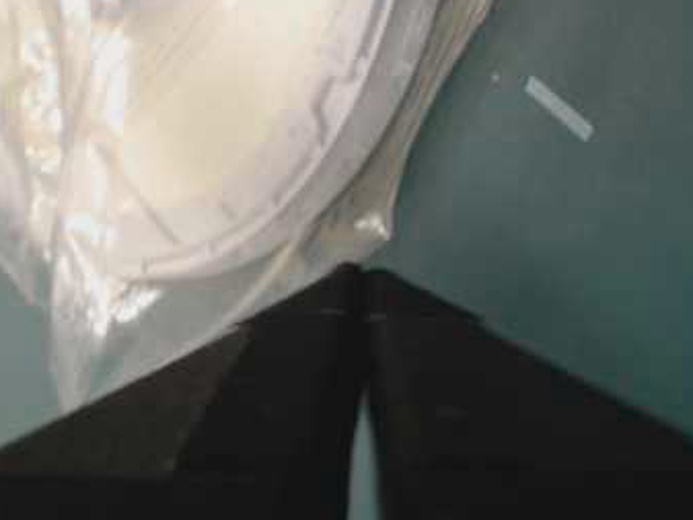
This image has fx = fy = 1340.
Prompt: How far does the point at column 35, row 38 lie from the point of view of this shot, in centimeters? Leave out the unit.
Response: 33.6

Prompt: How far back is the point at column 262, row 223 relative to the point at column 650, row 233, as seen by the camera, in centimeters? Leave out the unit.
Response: 5.2

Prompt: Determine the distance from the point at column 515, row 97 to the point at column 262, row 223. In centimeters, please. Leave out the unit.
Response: 6.3

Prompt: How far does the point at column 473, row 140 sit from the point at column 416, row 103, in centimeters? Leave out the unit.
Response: 1.5

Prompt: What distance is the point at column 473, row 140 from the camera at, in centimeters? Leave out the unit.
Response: 25.3

